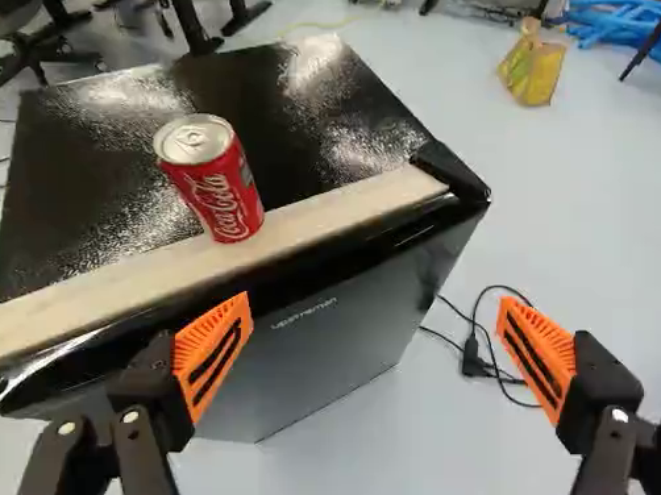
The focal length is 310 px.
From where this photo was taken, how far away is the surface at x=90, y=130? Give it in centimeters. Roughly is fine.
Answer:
41 centimeters.
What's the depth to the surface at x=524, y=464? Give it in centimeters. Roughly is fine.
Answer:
85 centimeters.
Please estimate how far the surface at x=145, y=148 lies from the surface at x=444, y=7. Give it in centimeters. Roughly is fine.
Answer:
312 centimeters.
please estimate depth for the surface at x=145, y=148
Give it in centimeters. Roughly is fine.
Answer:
40 centimeters.
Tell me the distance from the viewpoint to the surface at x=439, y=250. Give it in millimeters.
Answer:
377 millimeters.
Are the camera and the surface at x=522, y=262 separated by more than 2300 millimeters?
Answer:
No.
